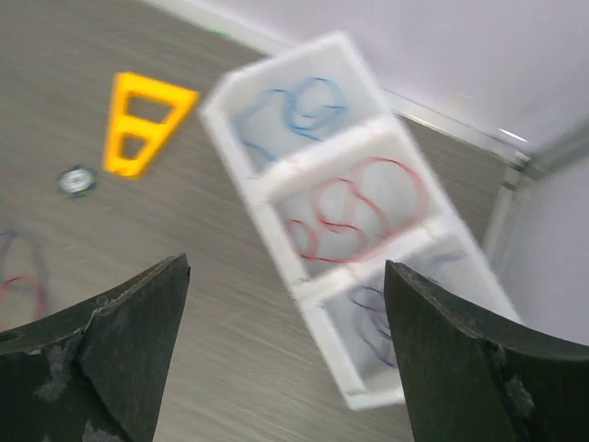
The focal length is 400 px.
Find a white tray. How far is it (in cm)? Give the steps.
Location: (323, 156)
Opposite edges: (273, 261), (433, 172)
Size in pixels = √((433 - 273)² + (261 - 172)²) = 183 px
Real size ≈ 18.9 cm
Distance from the camera = focal length · real size / size in pixels = 400 · 18.9 / 183 = 41.3 cm
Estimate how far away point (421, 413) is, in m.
0.107
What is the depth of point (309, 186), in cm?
46.2
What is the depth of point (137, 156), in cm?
47.1
